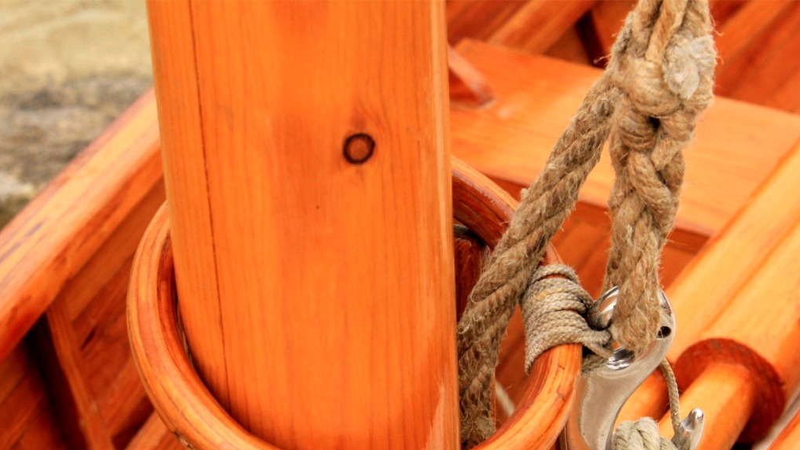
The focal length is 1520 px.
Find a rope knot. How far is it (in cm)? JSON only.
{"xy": [562, 316], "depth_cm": 55.6}
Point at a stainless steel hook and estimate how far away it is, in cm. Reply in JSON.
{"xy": [605, 408], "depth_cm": 58.9}
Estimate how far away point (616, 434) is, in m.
0.61
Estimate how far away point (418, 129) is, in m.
0.52
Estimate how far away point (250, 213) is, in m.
0.52
